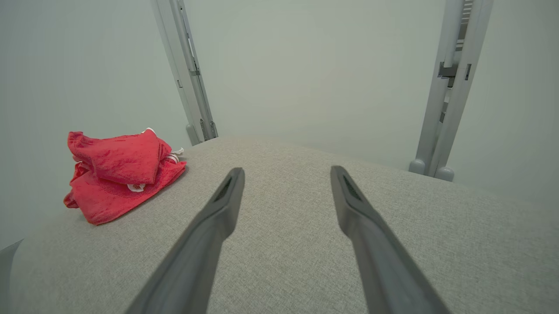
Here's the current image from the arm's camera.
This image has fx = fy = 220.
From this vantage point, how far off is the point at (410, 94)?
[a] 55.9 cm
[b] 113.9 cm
a

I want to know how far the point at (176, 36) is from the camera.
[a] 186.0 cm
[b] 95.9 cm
b

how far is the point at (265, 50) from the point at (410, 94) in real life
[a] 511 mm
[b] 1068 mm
a

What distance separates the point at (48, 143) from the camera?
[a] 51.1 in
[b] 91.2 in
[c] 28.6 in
c

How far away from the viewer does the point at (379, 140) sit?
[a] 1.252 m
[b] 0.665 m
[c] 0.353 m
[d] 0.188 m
b

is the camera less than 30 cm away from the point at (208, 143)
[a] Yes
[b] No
b

